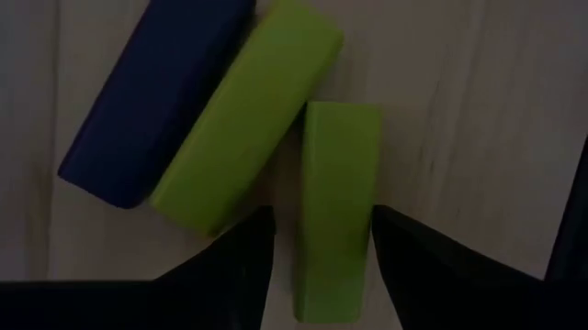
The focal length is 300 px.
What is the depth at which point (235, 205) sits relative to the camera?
92mm

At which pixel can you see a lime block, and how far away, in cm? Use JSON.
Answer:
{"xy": [337, 202], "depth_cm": 9.3}

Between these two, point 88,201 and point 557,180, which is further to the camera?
point 557,180

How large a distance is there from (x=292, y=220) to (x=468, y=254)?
5.8cm

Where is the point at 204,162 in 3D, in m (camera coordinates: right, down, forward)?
(-0.027, -0.001, 0.086)

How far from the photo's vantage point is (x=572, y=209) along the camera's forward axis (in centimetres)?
13.1

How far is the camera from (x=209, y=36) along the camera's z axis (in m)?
0.083

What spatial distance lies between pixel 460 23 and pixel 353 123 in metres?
0.065

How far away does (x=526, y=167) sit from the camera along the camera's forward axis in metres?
0.125

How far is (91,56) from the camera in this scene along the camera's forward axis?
0.317 ft

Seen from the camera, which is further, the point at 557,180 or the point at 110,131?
the point at 557,180

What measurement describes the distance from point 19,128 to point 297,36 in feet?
0.313

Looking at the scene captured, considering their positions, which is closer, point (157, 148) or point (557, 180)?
point (157, 148)

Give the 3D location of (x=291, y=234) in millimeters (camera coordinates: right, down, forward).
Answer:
(-2, 25, 111)

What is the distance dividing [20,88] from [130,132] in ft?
0.146

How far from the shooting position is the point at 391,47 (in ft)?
0.359

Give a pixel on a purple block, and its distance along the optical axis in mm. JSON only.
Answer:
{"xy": [152, 95], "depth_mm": 85}

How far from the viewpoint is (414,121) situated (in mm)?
115

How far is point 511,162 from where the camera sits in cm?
12.4
